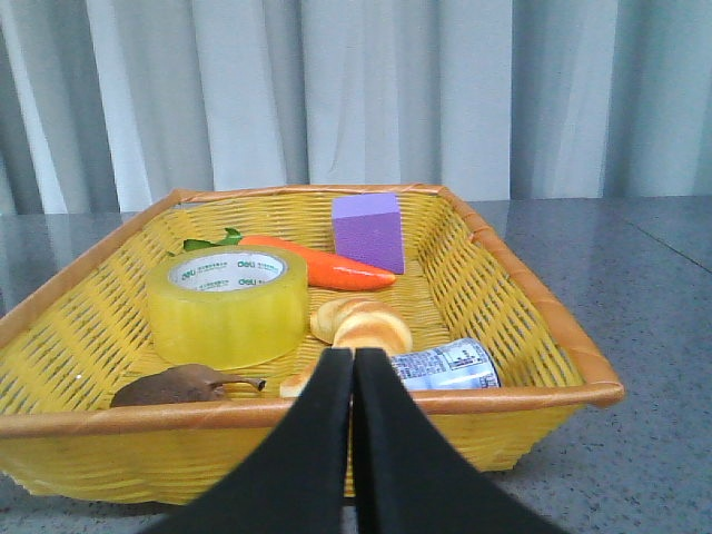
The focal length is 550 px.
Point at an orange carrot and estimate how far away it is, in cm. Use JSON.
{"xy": [323, 264], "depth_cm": 45.8}
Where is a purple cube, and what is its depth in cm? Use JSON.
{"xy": [369, 230], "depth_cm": 46.8}
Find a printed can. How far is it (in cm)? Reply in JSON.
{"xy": [451, 365], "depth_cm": 26.1}
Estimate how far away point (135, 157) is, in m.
0.728
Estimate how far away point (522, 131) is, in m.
0.747
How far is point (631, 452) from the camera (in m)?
0.281
